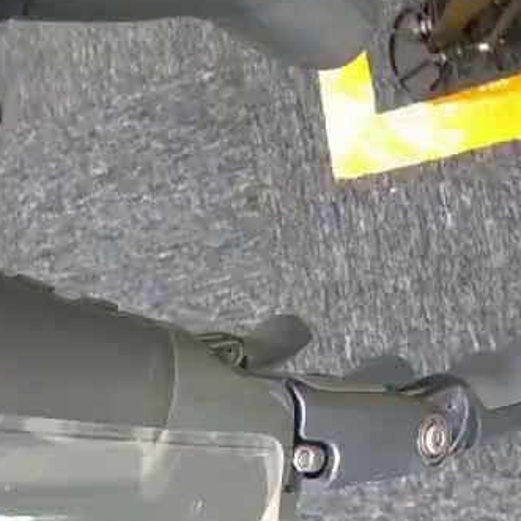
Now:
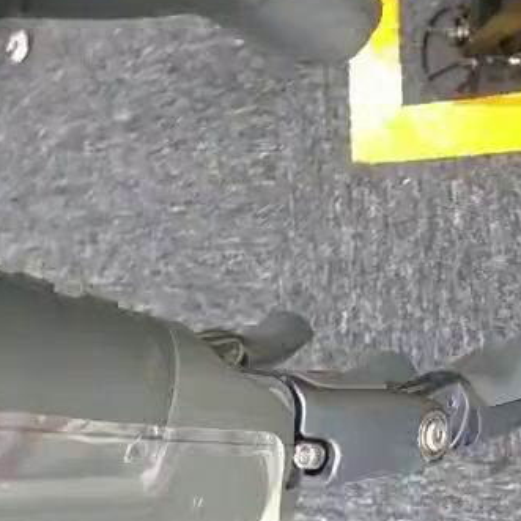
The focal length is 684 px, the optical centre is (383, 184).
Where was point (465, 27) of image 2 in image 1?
[427, 21]
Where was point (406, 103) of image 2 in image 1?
[382, 110]
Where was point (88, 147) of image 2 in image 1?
[68, 205]
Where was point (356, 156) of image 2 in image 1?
[338, 173]
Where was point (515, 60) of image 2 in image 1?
[483, 46]
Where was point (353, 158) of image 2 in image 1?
[335, 175]
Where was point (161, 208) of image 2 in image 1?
[147, 256]
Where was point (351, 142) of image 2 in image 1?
[331, 159]
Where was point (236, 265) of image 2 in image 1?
[231, 304]
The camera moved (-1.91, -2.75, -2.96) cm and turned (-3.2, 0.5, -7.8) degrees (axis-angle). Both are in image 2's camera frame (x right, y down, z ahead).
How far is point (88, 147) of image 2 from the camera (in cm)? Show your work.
Same point in image 1: (68, 205)
Lens distortion: small
Corrected for the turn = (68, 205) rotated by (3.2, -0.5, 7.8) degrees = (63, 123)
Parallax in x = 63 - 88 = -25 px
Pixels from centre = 63 - 383 = -320 px
Depth = (focal length × move right - pixels from centre × move ahead) / parallax = (684 × (-1.91) - (-320) × (-2.96)) / (-25) = (-1306.44 - 947.2) / (-25) = -2253.64 / (-25) = 90.1 cm
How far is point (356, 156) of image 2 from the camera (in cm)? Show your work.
Same point in image 1: (338, 173)
Lens distortion: small
Corrected for the turn = (338, 173) rotated by (3.2, -0.5, 7.8) degrees = (336, 128)
Parallax in y = 128 - 156 = -28 px
Pixels from centre = 128 - 184 = -56 px
Depth = (focal length × move down - pixels from centre × move ahead) / parallax = (684 × (-2.75) - (-56) × (-2.96)) / (-28) = (-1881 - 165.76) / (-28) = -2046.76 / (-28) = 73.1 cm
